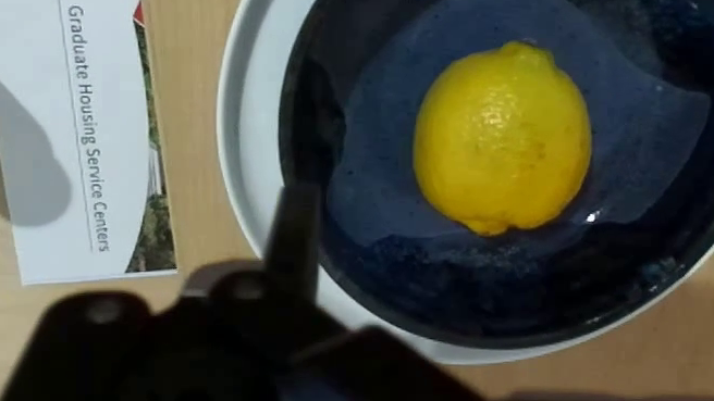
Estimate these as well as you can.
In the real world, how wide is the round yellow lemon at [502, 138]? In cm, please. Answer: 6.8 cm
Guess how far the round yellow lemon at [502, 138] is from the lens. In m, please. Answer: 0.294 m
